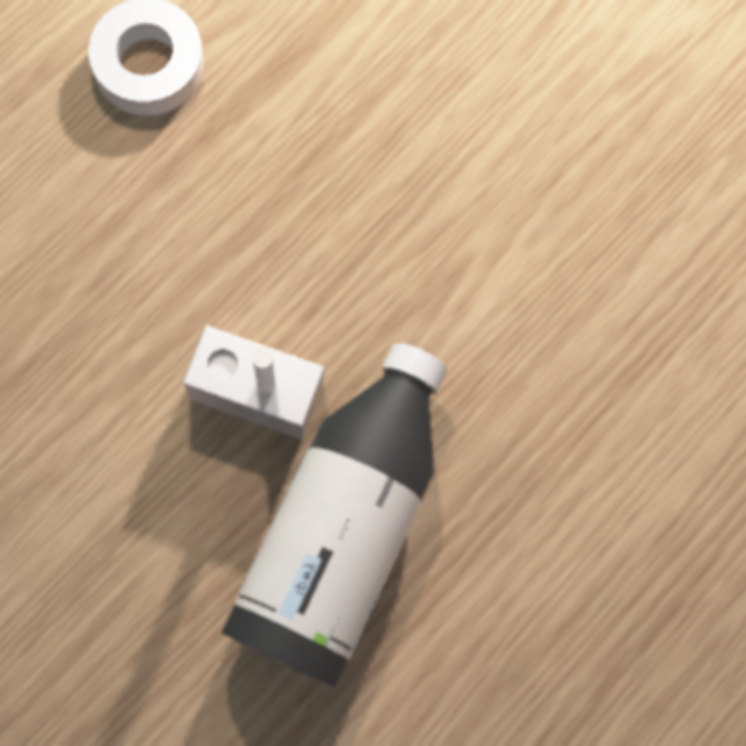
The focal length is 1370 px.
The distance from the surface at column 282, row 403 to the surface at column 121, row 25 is 23.3 cm.
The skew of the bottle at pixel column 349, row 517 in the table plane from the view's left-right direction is 65 degrees.
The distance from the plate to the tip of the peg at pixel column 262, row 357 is 5.2 cm.
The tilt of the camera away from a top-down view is 14 degrees.
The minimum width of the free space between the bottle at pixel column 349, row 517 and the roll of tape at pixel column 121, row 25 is 18.4 cm.
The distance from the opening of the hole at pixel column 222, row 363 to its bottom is 0.4 cm.
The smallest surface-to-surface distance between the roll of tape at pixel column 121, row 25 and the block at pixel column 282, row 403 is 13.5 cm.
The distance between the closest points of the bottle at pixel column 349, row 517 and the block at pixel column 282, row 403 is 0.7 cm.
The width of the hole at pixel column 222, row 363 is 1.6 cm.
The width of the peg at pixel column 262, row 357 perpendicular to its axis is 1.0 cm.
